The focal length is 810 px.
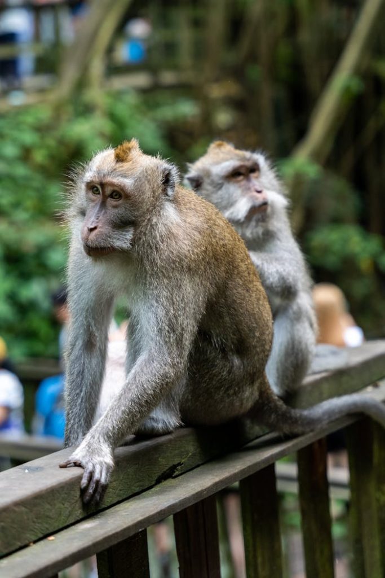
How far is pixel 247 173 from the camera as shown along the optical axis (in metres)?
3.77

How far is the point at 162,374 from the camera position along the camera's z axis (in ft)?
7.93

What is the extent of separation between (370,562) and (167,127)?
28.8 feet

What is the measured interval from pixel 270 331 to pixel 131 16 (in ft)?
29.9

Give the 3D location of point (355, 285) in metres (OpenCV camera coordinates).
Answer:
(2.27, -0.04, 11.28)

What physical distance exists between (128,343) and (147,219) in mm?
428

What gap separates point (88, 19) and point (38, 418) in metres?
5.98

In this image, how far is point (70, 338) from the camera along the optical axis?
2.74 meters

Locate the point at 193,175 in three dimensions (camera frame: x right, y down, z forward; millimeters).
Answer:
(3, -536, 3832)

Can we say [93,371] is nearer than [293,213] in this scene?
Yes

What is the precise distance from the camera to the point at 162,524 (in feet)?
18.8

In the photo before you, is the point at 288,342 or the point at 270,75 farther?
the point at 270,75

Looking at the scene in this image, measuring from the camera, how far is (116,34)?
33.8 ft

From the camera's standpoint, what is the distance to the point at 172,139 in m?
11.3

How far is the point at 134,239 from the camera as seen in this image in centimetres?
249

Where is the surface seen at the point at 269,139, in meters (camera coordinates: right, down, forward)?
(1.12, -2.17, 11.77)

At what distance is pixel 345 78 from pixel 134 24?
4147mm

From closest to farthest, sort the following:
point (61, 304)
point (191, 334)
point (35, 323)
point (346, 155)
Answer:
1. point (191, 334)
2. point (61, 304)
3. point (35, 323)
4. point (346, 155)

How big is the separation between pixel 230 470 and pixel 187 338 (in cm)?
42

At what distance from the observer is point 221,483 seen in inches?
88.4

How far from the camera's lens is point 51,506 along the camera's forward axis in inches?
71.3

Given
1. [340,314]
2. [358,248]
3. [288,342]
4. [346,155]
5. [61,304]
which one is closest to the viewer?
[288,342]

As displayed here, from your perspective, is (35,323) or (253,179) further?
(35,323)
